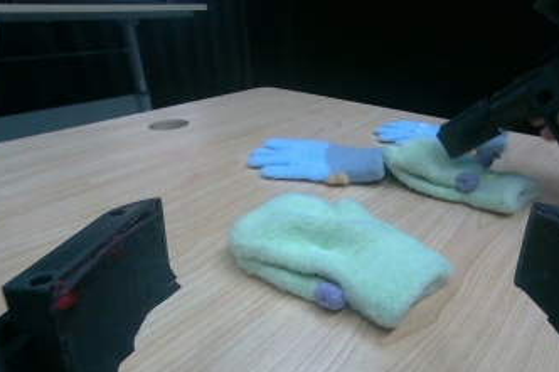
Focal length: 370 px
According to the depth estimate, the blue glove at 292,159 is 13.0 in from the camera.
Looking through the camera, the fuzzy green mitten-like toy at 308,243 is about 7.8 in away.
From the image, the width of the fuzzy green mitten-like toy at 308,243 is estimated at 4.0 in.
